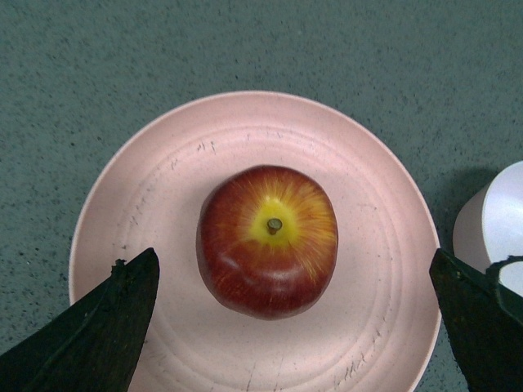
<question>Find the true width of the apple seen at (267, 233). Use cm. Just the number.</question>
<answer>6.7</answer>
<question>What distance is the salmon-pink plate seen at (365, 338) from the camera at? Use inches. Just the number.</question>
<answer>8.2</answer>
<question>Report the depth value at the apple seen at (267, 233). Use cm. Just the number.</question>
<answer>15.0</answer>
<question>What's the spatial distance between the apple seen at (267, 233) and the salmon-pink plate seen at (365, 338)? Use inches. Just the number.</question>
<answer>4.5</answer>
